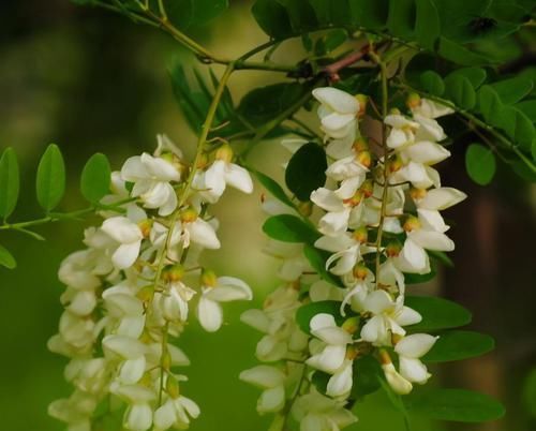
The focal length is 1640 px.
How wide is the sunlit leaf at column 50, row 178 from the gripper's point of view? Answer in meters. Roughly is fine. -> My estimate is 0.01 m.
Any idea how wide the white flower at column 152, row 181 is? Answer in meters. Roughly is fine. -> Somewhere near 0.02 m.
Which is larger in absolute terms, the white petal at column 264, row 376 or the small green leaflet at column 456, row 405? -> The small green leaflet.
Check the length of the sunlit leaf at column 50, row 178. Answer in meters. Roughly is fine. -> Roughly 0.03 m.
